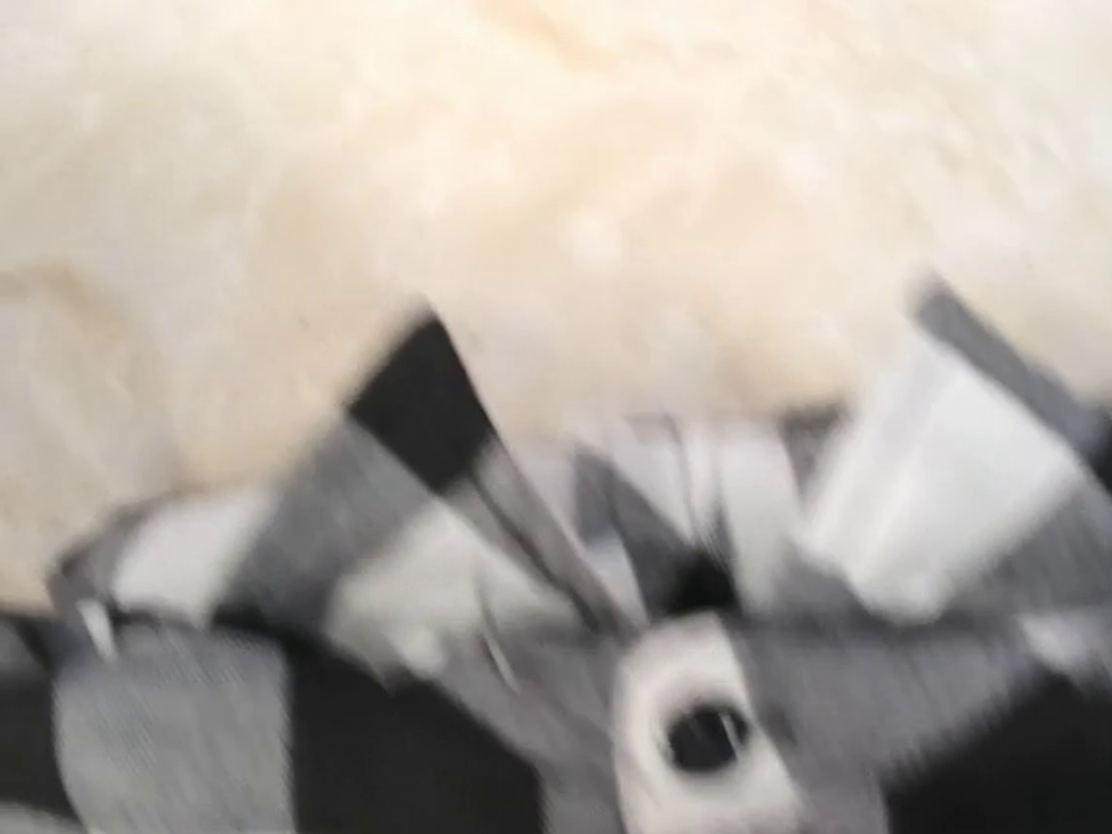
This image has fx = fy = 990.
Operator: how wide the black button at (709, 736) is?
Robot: 12 millimeters
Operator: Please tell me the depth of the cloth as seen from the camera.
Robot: 135 millimeters
